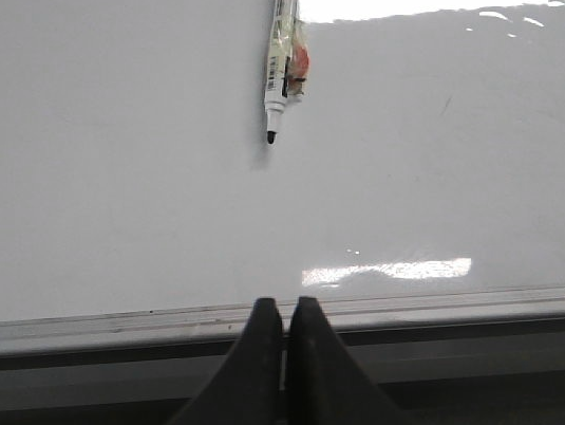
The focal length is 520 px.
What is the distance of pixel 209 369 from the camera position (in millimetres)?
334

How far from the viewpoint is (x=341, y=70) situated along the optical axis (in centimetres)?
36.0

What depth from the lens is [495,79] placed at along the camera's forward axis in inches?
14.24

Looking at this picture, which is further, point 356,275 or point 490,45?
point 490,45

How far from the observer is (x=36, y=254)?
327 mm

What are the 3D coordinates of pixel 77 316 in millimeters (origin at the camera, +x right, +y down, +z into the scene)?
(-124, 63, 321)

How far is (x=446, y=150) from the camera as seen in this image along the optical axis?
1.148 ft

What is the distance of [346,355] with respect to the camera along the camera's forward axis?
0.288ft

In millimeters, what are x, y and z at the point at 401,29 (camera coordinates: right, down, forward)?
(85, -131, 367)

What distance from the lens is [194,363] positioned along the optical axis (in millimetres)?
329

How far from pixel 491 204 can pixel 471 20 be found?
5.33 inches

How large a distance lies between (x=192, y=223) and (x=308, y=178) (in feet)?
0.266

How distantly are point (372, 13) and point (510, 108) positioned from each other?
0.118 m

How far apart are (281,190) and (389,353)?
125 mm

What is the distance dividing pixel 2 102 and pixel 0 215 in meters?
0.077

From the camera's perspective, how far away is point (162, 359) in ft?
1.072

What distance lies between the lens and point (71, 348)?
31.7 centimetres

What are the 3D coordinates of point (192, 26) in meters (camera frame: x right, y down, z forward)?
(-0.063, -0.131, 0.362)

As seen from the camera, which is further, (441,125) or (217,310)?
(441,125)

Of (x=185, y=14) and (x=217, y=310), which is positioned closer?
(x=217, y=310)

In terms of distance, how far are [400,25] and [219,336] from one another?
0.247 metres
